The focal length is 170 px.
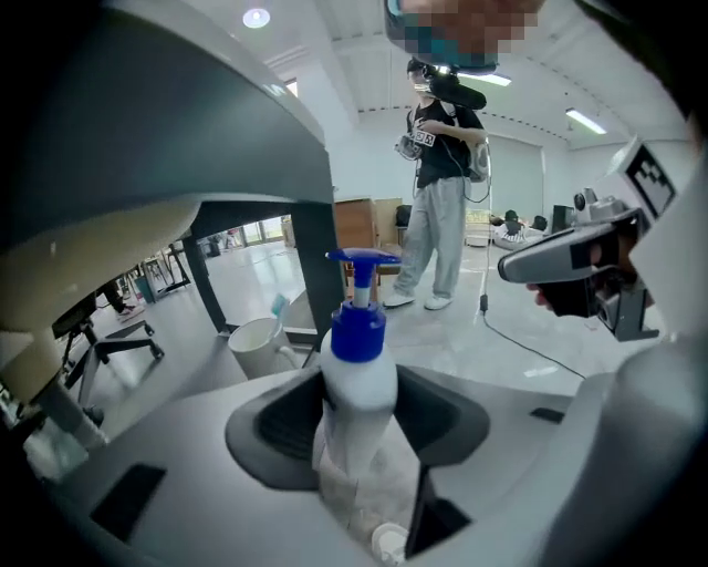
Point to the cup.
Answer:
(256, 344)

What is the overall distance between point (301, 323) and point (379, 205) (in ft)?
10.297

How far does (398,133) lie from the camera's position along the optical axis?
2639 millimetres

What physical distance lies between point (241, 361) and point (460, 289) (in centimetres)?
165.7

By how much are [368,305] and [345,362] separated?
31mm

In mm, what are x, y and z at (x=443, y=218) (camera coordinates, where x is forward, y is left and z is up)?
(909, -535, 401)

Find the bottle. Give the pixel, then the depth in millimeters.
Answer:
(356, 378), 75 millimeters

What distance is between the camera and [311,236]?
231 mm

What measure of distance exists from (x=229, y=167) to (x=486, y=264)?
2710mm

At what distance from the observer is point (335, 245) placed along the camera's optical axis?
23.4cm

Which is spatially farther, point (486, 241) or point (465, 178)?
point (486, 241)

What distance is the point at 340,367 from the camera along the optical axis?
0.079 m

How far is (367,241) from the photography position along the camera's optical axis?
931mm

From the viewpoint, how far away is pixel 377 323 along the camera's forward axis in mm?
78

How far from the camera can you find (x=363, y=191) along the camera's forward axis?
3219mm

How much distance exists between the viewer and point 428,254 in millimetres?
1116

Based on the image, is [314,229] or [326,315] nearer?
[314,229]

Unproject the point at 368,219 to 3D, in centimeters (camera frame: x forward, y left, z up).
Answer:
(87.9, -7.7, 35.5)

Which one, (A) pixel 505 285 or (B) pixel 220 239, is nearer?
(A) pixel 505 285

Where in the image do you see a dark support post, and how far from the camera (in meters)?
(321,278), 0.254 meters
